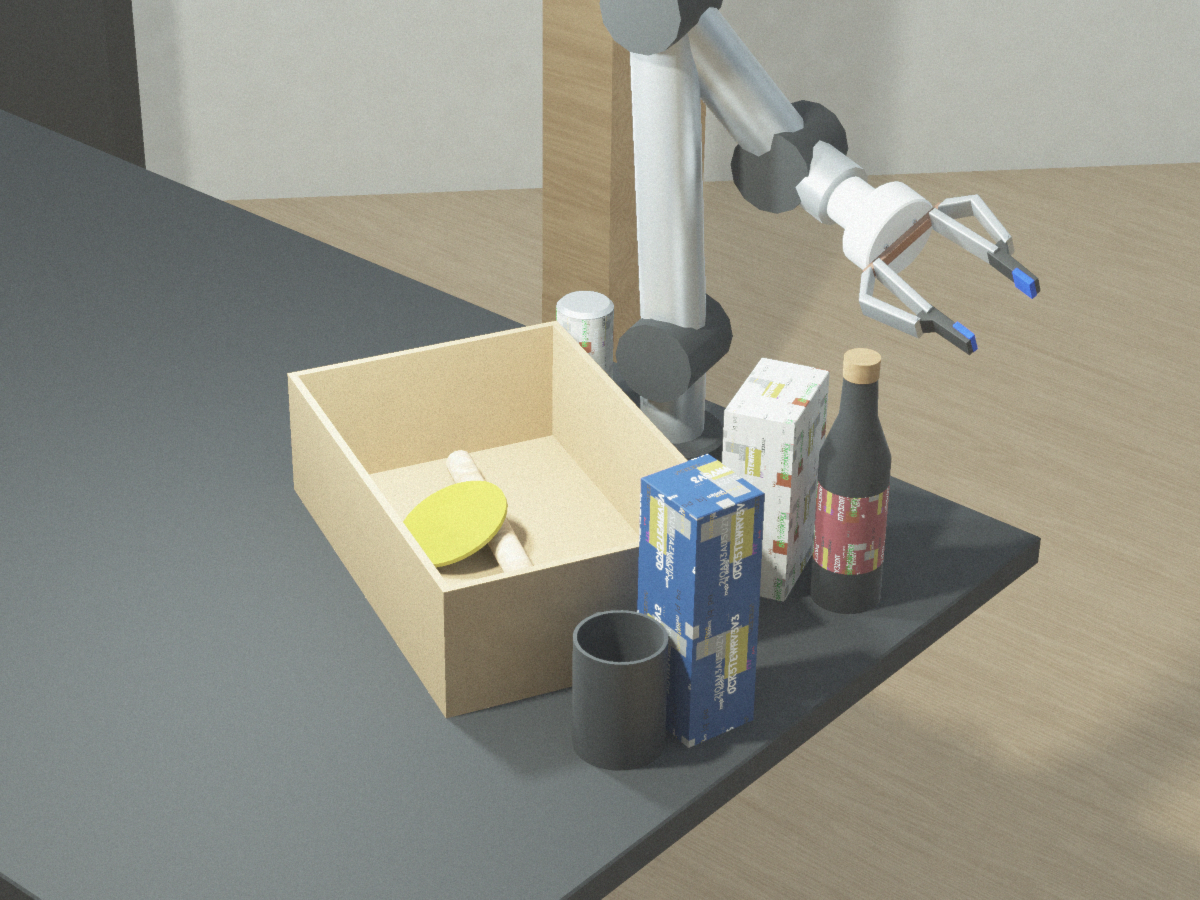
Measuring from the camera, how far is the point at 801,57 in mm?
4785

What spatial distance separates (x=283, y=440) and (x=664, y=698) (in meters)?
0.590

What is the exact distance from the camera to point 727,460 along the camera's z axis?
2124 millimetres

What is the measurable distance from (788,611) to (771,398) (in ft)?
0.607

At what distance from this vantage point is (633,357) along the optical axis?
2.289m

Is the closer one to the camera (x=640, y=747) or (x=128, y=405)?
(x=640, y=747)

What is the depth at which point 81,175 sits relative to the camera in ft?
9.537

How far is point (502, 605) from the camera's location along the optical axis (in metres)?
1.993

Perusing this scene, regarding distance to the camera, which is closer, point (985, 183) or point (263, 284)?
point (263, 284)

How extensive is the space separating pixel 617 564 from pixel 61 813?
46.9 centimetres

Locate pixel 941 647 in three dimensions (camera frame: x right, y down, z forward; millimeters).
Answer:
(476, 275, 3554)

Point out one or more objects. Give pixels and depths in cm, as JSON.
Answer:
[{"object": "coaster", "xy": [457, 520], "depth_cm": 222.2}, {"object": "box", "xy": [780, 461], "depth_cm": 210.5}]

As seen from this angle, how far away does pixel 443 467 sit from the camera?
2.352 metres

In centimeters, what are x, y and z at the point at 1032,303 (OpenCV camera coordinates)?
(75.7, -25.6, 446.5)

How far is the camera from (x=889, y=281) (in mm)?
2170

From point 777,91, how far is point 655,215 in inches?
5.96

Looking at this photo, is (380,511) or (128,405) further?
(128,405)

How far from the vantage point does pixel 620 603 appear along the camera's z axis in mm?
2043
